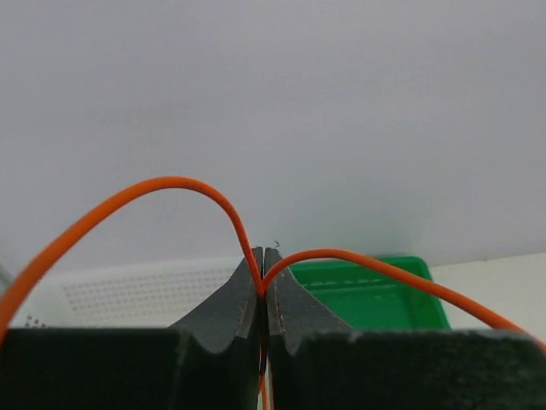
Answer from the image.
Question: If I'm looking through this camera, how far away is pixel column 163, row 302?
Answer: Roughly 60.8 cm.

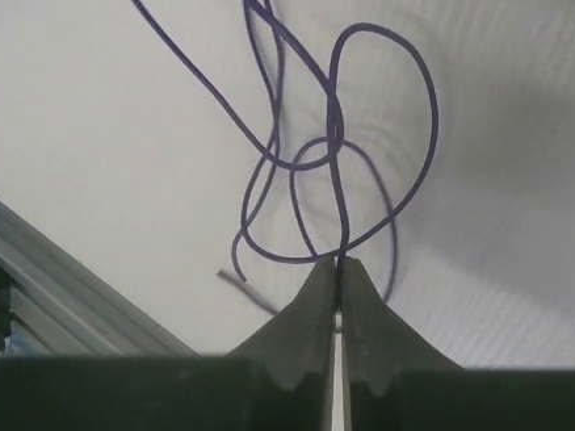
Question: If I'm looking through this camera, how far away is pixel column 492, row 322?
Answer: Roughly 16.3 cm.

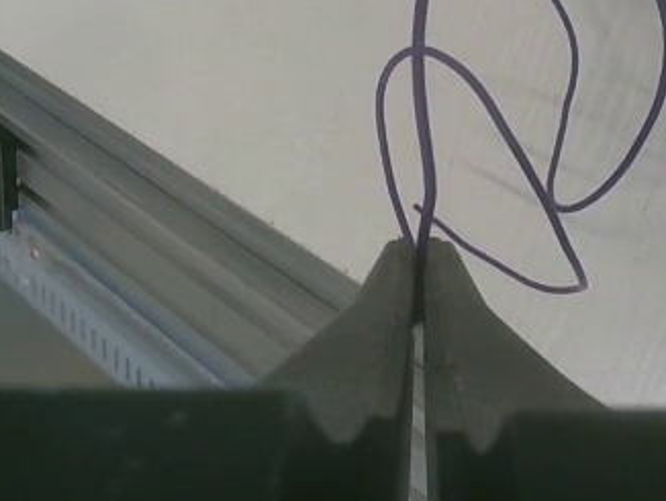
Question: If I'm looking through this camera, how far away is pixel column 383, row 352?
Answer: Roughly 9.3 cm.

